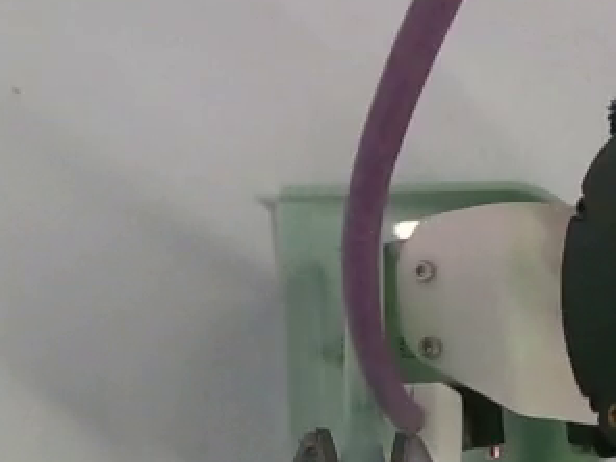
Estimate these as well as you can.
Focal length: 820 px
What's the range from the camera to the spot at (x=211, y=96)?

The camera is 343mm from the spot at (x=211, y=96).

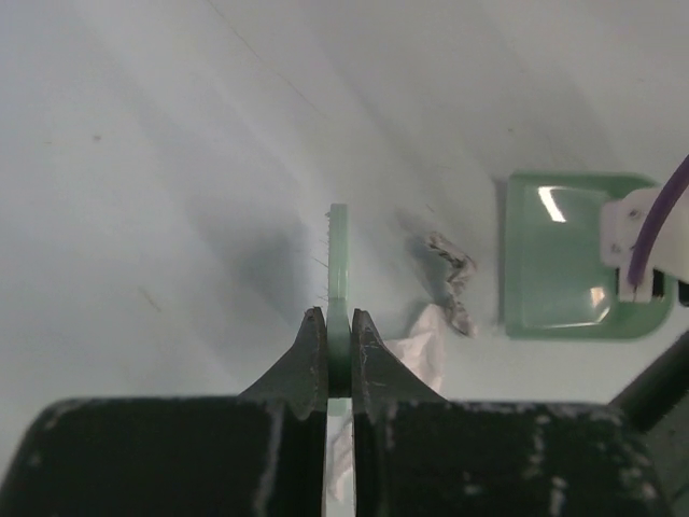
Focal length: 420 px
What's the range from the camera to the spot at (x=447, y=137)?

The camera is 365mm from the spot at (x=447, y=137).

